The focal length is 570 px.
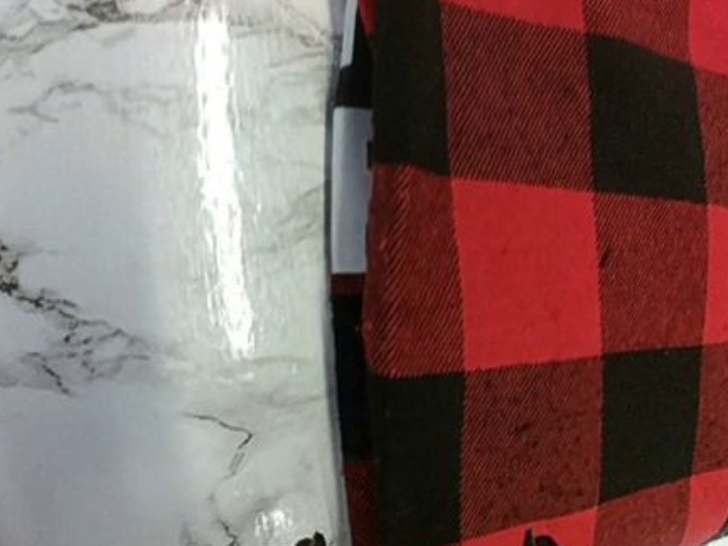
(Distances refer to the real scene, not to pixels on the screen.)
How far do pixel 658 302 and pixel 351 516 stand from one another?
94mm

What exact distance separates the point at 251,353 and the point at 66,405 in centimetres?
4.3

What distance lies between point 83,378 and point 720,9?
0.191m

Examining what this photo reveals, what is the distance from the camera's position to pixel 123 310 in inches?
4.43

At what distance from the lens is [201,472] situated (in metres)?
0.119

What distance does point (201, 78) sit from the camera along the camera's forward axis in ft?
0.379

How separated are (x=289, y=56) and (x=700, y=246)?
11.6 cm

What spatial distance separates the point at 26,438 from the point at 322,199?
0.085 m

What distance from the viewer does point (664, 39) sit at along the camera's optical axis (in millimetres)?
127

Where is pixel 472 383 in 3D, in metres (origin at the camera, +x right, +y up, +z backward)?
(0.022, -0.023, -0.114)

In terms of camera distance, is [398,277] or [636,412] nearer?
[398,277]

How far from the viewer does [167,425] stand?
11.7cm

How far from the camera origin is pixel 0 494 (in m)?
0.103

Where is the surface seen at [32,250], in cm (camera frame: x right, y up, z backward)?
(-6.9, 0.5, -10.5)

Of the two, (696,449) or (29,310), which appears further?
(696,449)

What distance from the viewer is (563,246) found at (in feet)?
0.400

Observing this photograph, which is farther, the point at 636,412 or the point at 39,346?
the point at 636,412

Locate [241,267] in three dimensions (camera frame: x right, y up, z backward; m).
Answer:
(-0.026, 0.001, -0.121)

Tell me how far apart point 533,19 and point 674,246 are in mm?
68

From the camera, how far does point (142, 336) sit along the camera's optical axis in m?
0.114

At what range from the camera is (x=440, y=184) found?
0.359 feet
